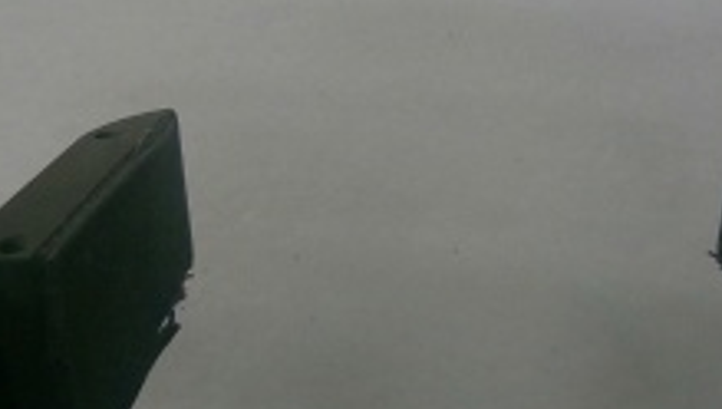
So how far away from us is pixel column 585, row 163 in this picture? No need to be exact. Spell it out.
One hundred thirty-four millimetres

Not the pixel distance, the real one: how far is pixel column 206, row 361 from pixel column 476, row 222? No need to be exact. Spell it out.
Fifty-two millimetres

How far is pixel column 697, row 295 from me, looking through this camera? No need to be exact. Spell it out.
One hundred twenty-one millimetres

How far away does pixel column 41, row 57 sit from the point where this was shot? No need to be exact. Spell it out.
One hundred fifty-two millimetres

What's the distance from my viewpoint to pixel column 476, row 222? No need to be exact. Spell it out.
One hundred thirty millimetres

